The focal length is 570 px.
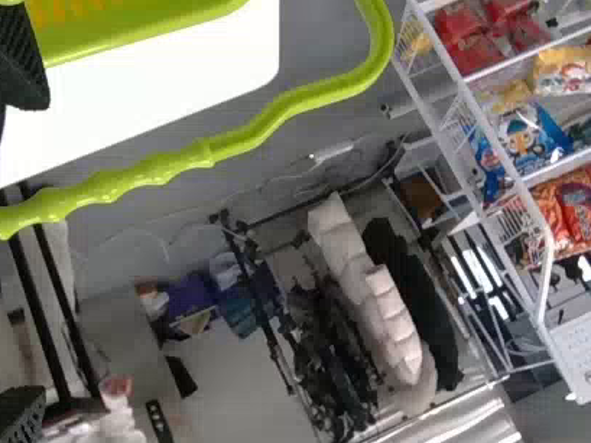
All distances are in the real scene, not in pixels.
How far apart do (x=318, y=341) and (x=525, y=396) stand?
6200mm

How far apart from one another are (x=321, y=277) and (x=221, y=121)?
4.606 feet

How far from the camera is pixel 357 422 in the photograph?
305.1cm

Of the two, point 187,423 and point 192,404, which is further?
point 192,404

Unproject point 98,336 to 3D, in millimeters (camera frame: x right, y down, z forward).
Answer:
(-1309, 771, 3696)

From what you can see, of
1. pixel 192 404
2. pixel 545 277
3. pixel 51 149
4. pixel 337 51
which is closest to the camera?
pixel 51 149

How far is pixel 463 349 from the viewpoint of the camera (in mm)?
3459

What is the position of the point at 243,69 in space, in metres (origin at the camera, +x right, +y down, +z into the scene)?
(-0.077, -0.223, 0.843)

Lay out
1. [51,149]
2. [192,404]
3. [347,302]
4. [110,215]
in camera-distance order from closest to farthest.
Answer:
[51,149]
[110,215]
[347,302]
[192,404]

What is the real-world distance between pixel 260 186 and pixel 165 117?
2.422 meters

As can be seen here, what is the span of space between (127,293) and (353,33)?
7.804 feet

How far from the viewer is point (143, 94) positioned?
802 millimetres

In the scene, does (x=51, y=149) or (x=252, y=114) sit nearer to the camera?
(x=51, y=149)

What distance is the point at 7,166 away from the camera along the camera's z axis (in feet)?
2.672

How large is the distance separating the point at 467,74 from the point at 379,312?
184.7 centimetres

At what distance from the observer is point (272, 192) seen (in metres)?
3.450

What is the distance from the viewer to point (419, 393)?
3163 millimetres

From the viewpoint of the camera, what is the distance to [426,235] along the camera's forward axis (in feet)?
12.975

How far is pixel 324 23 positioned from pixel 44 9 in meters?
1.969

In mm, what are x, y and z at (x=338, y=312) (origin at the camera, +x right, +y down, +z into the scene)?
(259, 551, 3424)

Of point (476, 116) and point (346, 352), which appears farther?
point (346, 352)

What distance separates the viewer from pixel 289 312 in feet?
10.631

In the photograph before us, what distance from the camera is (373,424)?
323.9 centimetres
